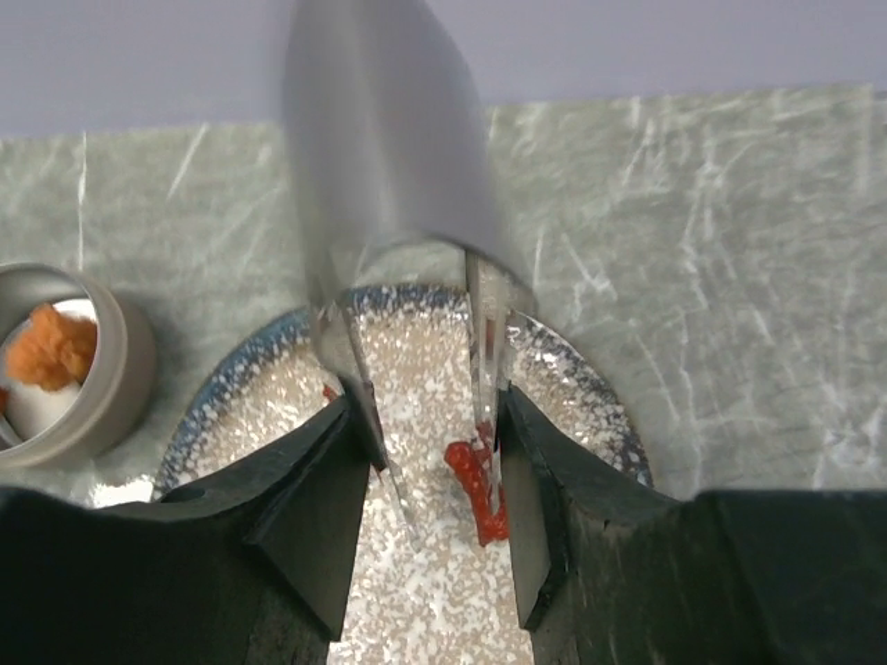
How far ahead, along the approach direction, is the food at (50, 356) from the gripper fingers?
84 mm or so.

Check whether the speckled plate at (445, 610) sits less than 100 mm away from the jaw tips. Answer yes or no.
no

Should the hand be moved left or right to match up with the food at (50, 356)?
Left, no doubt.

